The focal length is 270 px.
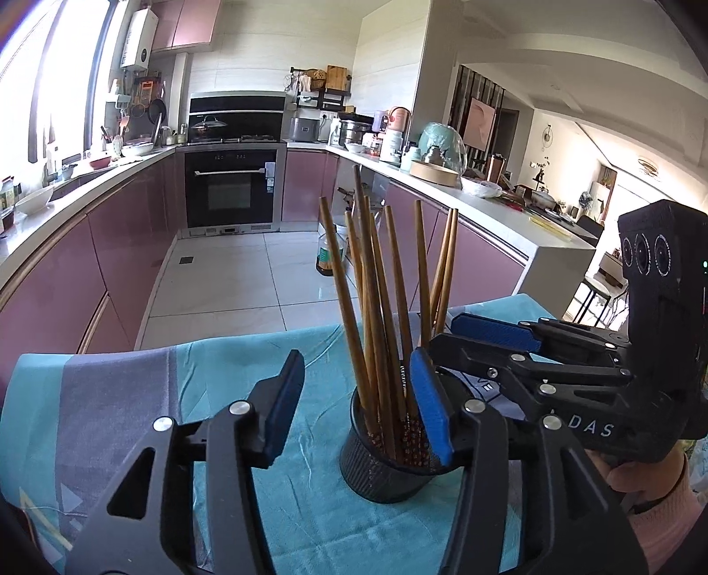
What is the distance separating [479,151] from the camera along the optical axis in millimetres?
2952

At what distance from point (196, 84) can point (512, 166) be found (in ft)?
14.620

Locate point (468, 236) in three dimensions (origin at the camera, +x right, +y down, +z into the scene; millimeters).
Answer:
(373, -163, 840)

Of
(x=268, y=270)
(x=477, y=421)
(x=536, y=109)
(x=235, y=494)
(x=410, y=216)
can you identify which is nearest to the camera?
(x=235, y=494)

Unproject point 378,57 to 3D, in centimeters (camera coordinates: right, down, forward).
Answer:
(18.5, -186.1, 162.8)

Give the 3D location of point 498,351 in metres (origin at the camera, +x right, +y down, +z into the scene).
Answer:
(0.078, 0.035, 0.130)

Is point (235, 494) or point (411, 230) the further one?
point (411, 230)

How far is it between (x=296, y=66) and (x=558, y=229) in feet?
8.007

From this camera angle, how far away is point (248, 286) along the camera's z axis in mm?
1557

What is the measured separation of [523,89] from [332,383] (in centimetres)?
440.8

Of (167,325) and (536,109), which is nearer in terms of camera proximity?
(167,325)

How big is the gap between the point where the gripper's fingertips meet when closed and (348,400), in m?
0.151

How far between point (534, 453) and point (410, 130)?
5.906 feet

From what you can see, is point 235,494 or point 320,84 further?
point 320,84

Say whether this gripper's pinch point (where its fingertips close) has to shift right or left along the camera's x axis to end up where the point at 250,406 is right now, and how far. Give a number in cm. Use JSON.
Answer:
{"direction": "left", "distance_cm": 3.4}

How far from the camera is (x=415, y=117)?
1.462 metres

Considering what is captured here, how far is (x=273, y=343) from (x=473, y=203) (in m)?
0.818

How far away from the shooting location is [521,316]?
0.440 m

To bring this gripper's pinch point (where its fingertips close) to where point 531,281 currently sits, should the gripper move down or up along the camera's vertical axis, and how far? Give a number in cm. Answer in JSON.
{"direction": "up", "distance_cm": 4.8}

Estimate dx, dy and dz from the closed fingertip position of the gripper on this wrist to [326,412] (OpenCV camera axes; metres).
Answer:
(-0.028, 0.087, 0.111)

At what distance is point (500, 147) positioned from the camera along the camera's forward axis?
3416 millimetres

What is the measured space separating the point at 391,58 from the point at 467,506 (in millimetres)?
2287

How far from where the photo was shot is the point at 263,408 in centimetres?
8.1

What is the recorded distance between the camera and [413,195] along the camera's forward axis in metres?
1.119

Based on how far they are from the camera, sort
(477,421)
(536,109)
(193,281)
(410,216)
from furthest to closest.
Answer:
1. (536,109)
2. (193,281)
3. (410,216)
4. (477,421)

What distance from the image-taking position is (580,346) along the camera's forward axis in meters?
0.134

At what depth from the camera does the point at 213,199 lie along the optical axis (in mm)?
1841
